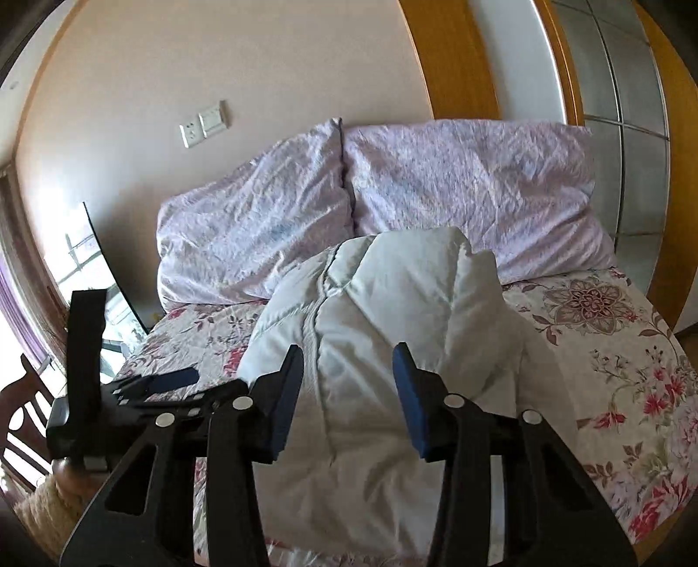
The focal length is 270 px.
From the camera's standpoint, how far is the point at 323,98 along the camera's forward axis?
522 millimetres

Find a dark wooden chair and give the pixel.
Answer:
(22,415)

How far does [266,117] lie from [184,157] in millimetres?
310

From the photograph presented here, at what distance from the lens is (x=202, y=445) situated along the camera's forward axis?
0.202 ft

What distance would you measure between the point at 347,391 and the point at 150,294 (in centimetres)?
122.2

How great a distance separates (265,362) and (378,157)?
43.9cm

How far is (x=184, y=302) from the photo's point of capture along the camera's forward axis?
2.167ft

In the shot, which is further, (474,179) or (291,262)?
(291,262)

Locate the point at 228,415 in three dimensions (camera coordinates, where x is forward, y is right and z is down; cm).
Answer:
(6.6, -3.5, 3.8)

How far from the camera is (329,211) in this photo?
1.701 ft

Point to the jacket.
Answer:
[384, 332]

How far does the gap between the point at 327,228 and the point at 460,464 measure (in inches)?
19.89

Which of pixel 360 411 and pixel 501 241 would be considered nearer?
pixel 360 411

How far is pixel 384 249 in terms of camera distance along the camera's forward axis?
0.684 ft

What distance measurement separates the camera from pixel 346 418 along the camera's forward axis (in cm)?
14.6

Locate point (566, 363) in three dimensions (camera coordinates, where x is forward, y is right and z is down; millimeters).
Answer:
(263, 293, 107)

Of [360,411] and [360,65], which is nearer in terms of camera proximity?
[360,411]

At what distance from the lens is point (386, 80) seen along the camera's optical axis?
1.558 ft

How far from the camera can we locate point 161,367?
463 mm
